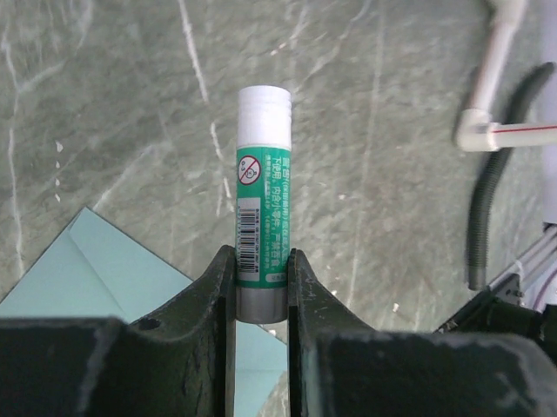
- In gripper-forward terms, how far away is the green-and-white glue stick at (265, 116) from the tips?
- Approximately 0.9 inches.
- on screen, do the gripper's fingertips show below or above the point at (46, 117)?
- In the camera image, the gripper's fingertips are below the point at (46, 117).
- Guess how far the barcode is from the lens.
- It's 5.0 inches away.
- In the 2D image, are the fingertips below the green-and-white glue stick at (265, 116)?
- Yes.
